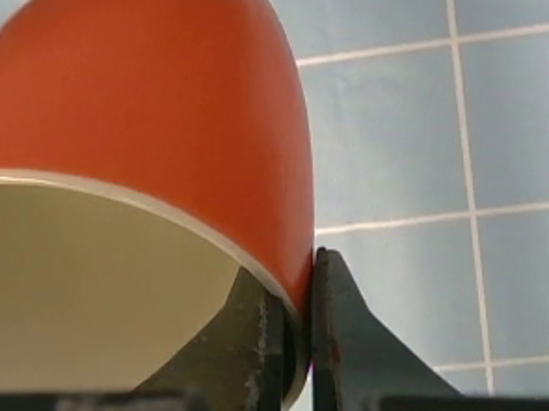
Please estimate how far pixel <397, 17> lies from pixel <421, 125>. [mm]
roughly 50 mm
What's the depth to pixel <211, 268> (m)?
roughly 0.168 m
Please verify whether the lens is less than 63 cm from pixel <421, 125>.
yes
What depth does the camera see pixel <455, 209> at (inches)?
roughly 13.3 in
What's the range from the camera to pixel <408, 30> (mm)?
roughly 312 mm
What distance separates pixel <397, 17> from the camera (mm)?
roughly 311 mm
